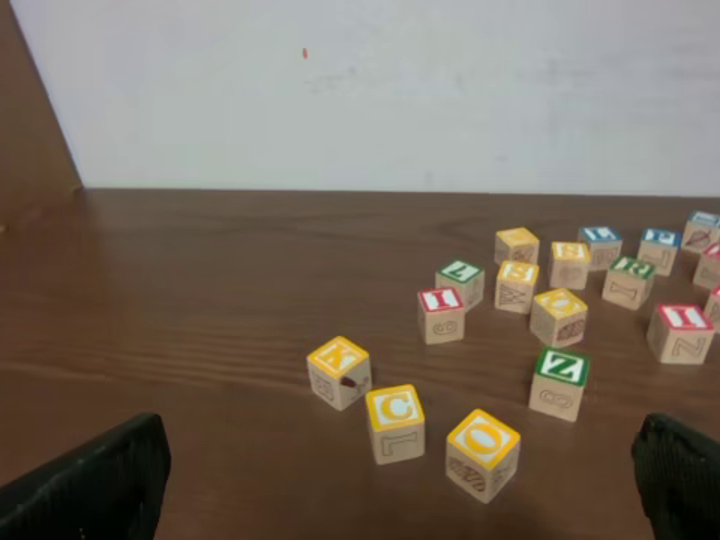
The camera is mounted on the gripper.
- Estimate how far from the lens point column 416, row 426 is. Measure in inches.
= 10.6
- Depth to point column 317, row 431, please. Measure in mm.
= 306
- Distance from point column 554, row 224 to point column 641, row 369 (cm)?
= 22.7
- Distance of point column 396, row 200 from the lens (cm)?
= 60.3
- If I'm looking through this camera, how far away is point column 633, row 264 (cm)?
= 38.3
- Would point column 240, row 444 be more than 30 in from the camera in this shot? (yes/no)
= no
